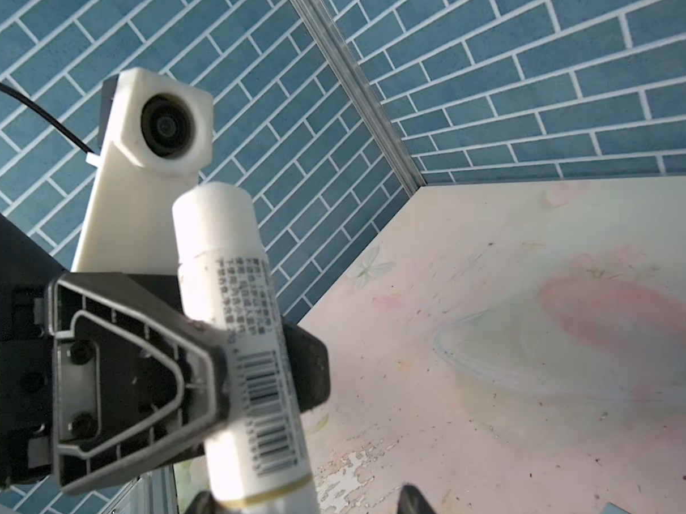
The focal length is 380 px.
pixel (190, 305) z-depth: 0.097 m
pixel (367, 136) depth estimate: 0.839 m
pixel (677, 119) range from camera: 0.469 m
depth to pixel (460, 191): 0.732 m
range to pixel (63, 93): 0.566 m
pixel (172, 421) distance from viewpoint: 0.090 m
